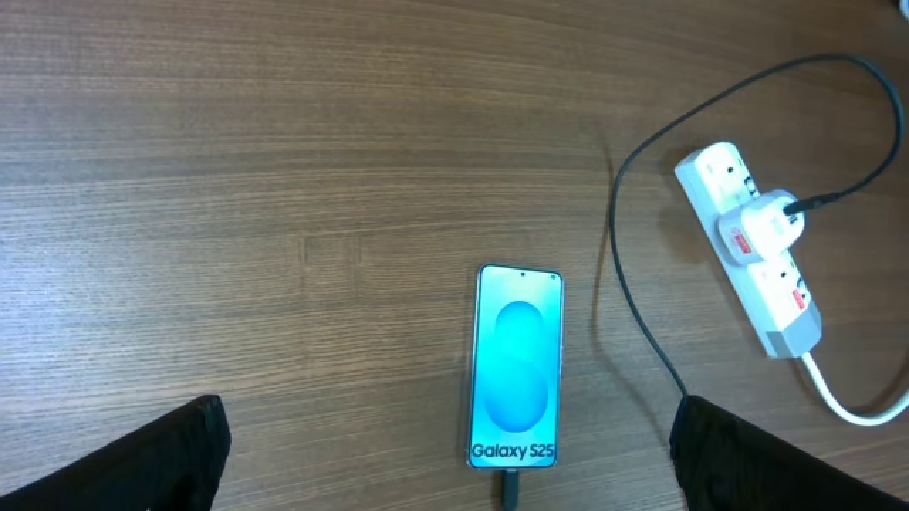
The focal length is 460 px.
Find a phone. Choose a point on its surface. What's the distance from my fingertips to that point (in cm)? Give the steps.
Where the fingertips would meet: pixel (451, 419), depth ≈ 9.5 cm
Phone: pixel (513, 430), depth ≈ 33.2 cm
Ahead = object depth - fingertip depth = 33.2 - 9.5 = 23.7 cm
Right of the fingertips ≈ 4.2 cm
Down from the fingertips ≈ 9.2 cm
Distance = √(ahead² + right² + down²) = √(23.7² + 4.2² + 9.2²) = 25.8 cm
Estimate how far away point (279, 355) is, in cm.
29.8
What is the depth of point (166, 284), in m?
0.284
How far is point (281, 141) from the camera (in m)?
0.319
